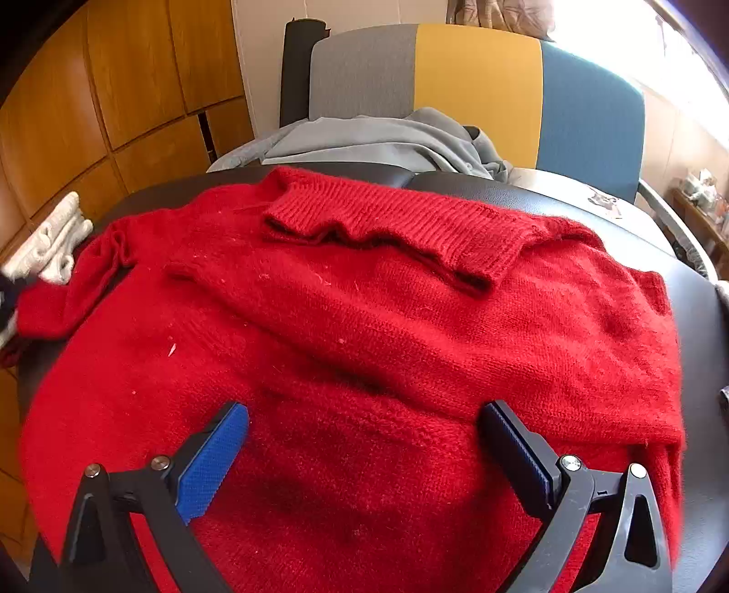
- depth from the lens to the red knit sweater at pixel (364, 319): 126 millimeters
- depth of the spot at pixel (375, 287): 146 millimeters
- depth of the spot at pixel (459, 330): 129 millimeters
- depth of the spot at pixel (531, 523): 71 millimeters
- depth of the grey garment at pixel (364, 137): 574 millimeters
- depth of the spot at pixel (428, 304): 137 millimeters
